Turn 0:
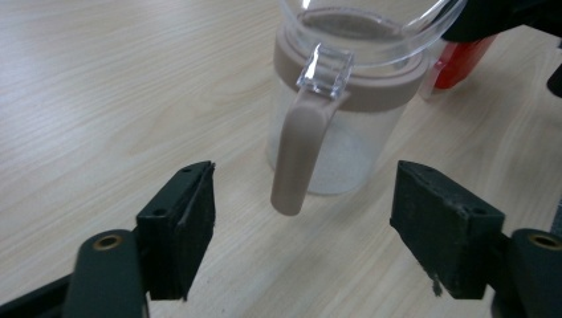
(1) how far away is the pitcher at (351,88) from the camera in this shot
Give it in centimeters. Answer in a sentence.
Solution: The estimated depth of the pitcher at (351,88) from the camera is 12.5 centimeters.
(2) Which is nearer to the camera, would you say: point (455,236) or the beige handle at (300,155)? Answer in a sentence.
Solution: Point (455,236) and the beige handle at (300,155) differ in depth, and the closer of them is point (455,236).
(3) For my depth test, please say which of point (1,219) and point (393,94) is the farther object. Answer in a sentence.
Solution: Of point (1,219) and point (393,94), the camera is farther from point (1,219).
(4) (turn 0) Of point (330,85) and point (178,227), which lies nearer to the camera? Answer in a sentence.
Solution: Measured from the camera, the closer of point (330,85) and point (178,227) is point (178,227).
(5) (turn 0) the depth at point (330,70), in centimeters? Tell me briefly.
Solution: The picture puts point (330,70) at a depth of 12.2 centimeters.
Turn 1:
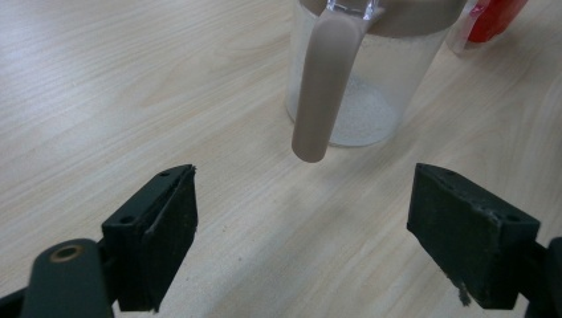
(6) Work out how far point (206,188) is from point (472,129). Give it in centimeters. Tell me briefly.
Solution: Going straight from point (206,188) to point (472,129) covers 18.3 centimeters.
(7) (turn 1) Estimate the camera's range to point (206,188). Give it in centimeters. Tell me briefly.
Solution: The camera's distance to point (206,188) comes out to 15.8 centimeters.
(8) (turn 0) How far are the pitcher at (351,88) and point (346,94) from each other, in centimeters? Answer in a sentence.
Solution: The straight-line distance between the pitcher at (351,88) and point (346,94) is 0.4 centimeters.
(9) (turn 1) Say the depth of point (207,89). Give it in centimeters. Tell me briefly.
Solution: From the lens, point (207,89) is about 20.8 centimeters away.
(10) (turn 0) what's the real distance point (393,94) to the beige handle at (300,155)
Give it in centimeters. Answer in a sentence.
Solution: The distance from point (393,94) to the beige handle at (300,155) is 5.1 centimeters.
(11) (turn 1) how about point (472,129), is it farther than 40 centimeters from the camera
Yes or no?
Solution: No.
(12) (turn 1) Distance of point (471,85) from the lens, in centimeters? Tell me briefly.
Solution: The z-distance from the camera to point (471,85) is 22.9 centimeters.
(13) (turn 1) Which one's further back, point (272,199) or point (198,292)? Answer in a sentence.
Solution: Of the pair point (272,199) and point (198,292), the one farther out is point (272,199).
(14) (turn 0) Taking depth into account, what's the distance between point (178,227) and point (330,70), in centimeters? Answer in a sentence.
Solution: Measured point to point, point (178,227) and point (330,70) are 8.8 centimeters apart.
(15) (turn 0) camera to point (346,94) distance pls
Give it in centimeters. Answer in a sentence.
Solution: Relative to the camera, point (346,94) sits at a depth of 12.6 centimeters.
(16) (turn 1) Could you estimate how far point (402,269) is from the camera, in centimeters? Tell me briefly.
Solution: Point (402,269) sits 13.7 centimeters from the camera.
